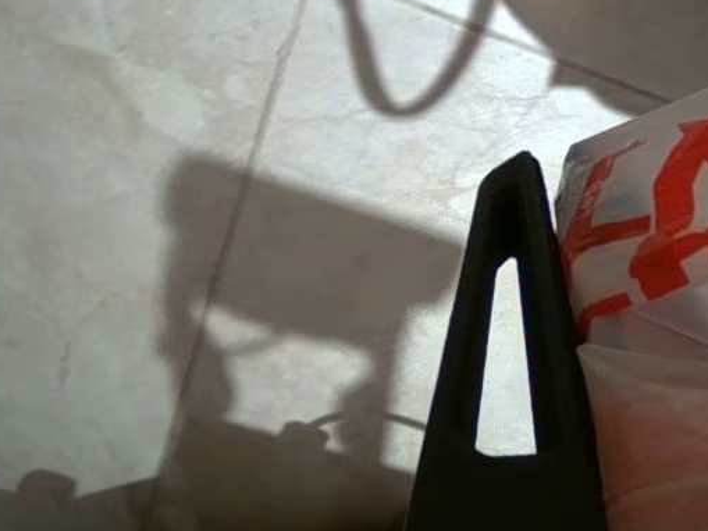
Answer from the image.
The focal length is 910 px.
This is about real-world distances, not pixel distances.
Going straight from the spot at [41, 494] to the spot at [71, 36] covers 30 cm.
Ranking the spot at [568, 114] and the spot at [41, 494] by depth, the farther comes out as the spot at [41, 494].
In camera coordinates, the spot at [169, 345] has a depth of 51 cm.
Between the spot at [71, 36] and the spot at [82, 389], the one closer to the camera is the spot at [71, 36].
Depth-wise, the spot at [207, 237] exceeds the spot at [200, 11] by 7 cm.
